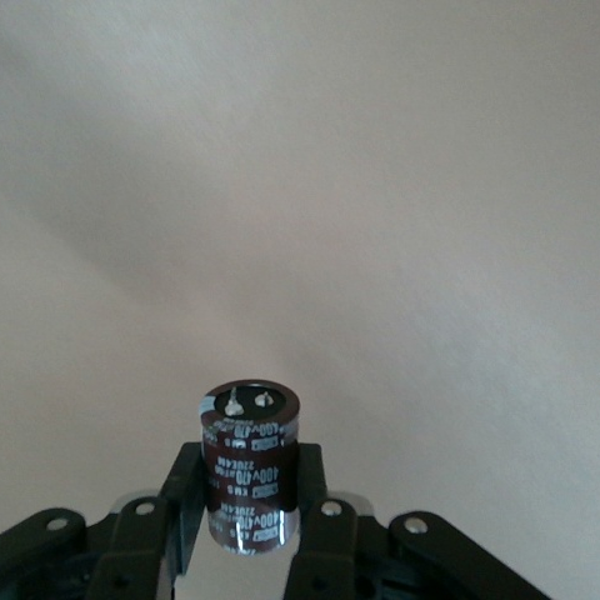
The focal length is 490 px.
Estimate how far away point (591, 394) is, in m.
0.297
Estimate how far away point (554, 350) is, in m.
0.289
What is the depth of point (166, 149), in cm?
25.3
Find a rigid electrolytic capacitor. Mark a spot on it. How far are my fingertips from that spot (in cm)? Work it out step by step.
Where the fingertips would meet: pixel (249, 488), depth ≈ 16.4 cm
Rigid electrolytic capacitor: pixel (248, 464), depth ≈ 13.4 cm
Ahead = object depth - fingertip depth = 13.4 - 16.4 = -3.0 cm
Right of the fingertips ≈ 0.1 cm
Down from the fingertips ≈ -1.8 cm
Total distance = √(ahead² + right² + down²) = √((-3.0)² + 0.1² + (-1.8)²) = 3.5 cm
